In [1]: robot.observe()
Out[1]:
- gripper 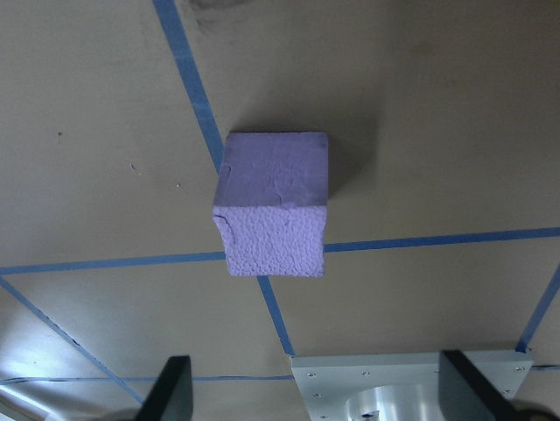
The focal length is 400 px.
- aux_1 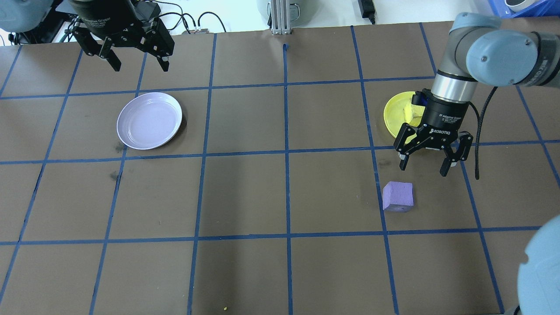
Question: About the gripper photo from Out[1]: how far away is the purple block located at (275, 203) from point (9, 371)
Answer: 54.3 cm.

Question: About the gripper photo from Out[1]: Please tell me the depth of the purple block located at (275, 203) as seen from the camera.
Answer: 19.3 cm.

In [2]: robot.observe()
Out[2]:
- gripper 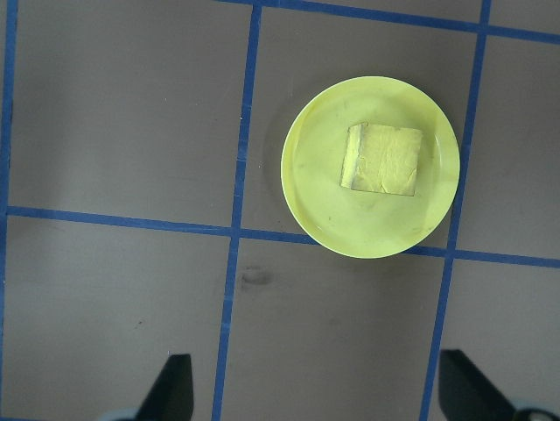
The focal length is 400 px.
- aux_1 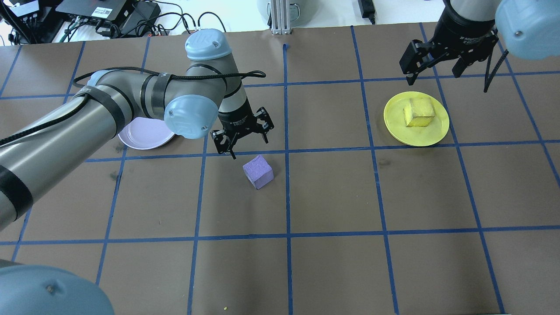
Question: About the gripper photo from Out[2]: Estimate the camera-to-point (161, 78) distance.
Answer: 41.1 cm.

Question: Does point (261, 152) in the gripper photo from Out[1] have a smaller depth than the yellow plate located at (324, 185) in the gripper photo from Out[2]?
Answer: Yes.

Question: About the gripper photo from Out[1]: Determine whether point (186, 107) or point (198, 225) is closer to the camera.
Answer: Point (186, 107).

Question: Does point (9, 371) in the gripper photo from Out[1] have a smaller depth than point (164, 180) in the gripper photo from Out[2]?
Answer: No.

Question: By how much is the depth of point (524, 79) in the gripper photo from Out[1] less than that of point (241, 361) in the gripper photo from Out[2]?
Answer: 24.5 cm.

